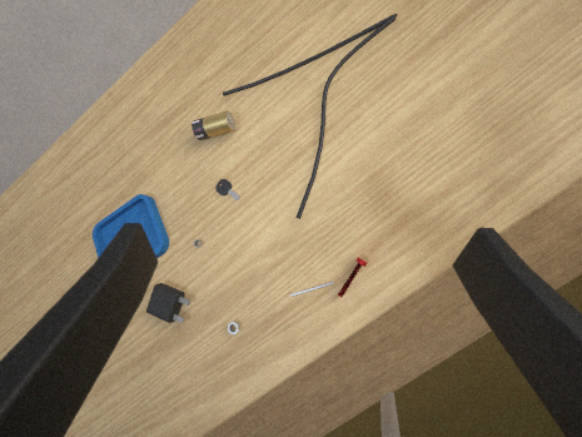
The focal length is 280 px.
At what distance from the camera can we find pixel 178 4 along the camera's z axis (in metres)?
0.61

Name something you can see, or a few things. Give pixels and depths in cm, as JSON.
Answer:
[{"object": "tray", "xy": [133, 213], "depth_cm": 39.2}, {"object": "key", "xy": [225, 189], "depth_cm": 35.6}, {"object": "plug", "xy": [167, 303], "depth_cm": 33.5}, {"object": "bolt", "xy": [352, 276], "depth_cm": 29.0}, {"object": "battery", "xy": [213, 125], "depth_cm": 35.2}, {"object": "nut", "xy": [230, 327], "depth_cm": 32.3}]

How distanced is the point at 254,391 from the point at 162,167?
31.2 centimetres

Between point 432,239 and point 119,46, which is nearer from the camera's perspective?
point 432,239

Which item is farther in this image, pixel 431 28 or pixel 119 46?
pixel 119 46

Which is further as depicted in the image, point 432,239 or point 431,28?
point 431,28

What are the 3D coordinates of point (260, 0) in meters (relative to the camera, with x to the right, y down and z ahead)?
(-0.043, -0.306, 0.394)

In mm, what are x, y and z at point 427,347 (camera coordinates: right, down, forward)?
(422, 401, 881)

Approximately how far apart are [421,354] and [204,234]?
2.755ft

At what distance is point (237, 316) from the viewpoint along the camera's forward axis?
32.6 centimetres

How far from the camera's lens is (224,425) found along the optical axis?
3.339 feet

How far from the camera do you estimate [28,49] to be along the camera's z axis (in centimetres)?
52.6

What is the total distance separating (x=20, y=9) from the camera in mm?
479

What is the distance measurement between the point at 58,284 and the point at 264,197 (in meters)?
0.35

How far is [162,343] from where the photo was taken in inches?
13.71

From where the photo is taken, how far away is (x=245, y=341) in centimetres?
31.8

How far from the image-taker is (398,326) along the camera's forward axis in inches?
35.97

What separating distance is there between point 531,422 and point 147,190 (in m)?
0.70
